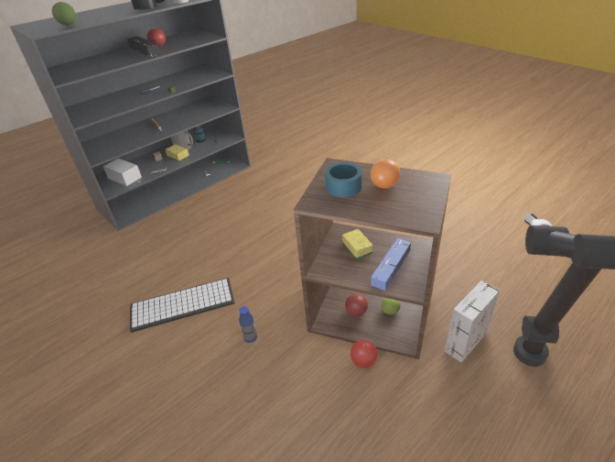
Check the photo: how much farther is the spot at (257,293) than the bottle at pixel (247,324)?
Options: 0.37 m | 0.14 m | 0.22 m | 0.08 m
Answer: 0.22 m
What's the straight distance from the box at pixel (470,320) over to the spot at (115,230)?
Options: 1.54 m | 7.22 m | 3.33 m | 0.71 m
Answer: 1.54 m
I'd like the distance from the camera to the box at pixel (470,320).
Options: 0.57 m | 0.27 m | 1.19 m
Answer: 1.19 m
Quick one: depth of the sponge at pixel (357,244)?
Options: 1.88 m | 2.68 m | 1.32 m
Answer: 1.32 m
camera distance: the spot at (115,230) less than the spot at (396,186)?
Options: Yes | No
Answer: No
Tell me: the spot at (257,142) or the spot at (406,295), which is nearer the camera?
Options: the spot at (257,142) | the spot at (406,295)
Answer: the spot at (406,295)
Tell me the distance from the viewpoint to the spot at (331,313).
Options: 0.77 m | 1.48 m
Answer: 1.48 m
